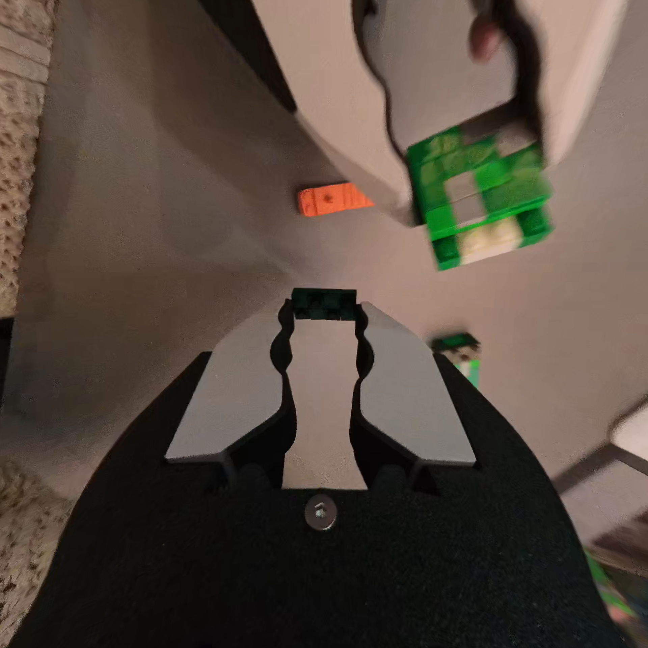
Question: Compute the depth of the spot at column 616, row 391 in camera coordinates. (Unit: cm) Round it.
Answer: Around 28 cm

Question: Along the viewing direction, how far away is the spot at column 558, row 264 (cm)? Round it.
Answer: Around 21 cm

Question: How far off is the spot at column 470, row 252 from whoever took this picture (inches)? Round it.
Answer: Around 3 in

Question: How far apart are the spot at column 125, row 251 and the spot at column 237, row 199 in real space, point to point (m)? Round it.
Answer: Around 0.09 m

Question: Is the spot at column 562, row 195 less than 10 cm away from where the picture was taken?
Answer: No

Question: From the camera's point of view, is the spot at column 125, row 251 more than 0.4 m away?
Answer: No

